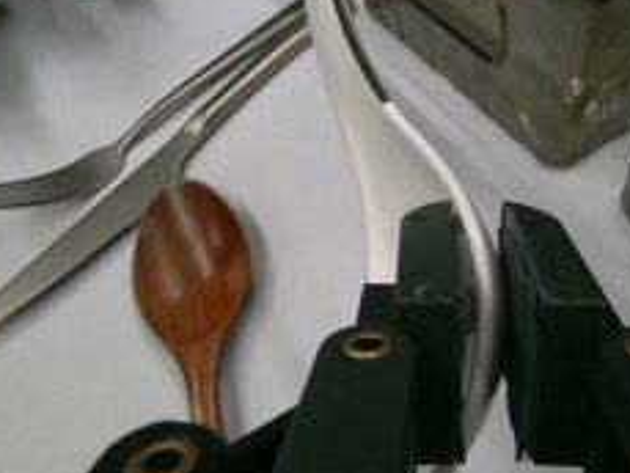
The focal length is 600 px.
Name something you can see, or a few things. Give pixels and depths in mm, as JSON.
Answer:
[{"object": "white ceramic spoon", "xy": [383, 136], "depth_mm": 126}]

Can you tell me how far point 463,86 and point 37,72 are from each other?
22.6cm

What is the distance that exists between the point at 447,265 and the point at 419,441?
0.90 inches

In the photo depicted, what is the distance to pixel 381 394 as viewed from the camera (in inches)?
2.40

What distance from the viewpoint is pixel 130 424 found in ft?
0.665

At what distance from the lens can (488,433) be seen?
0.565 ft

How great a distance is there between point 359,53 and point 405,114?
0.127 meters

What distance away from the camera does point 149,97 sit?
304mm

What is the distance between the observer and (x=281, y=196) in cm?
24.5

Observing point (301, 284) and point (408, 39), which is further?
point (408, 39)

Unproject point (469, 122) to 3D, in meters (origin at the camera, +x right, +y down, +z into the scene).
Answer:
(0.066, -0.048, 0.246)

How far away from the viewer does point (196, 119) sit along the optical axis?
275mm

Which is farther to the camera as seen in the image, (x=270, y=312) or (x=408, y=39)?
(x=408, y=39)

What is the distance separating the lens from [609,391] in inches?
2.43

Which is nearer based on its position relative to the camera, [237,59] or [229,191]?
[229,191]

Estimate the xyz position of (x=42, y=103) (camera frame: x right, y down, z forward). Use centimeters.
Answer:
(-13.3, -6.7, 31.8)

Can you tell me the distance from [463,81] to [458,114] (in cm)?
1.4

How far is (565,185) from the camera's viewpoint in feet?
0.709
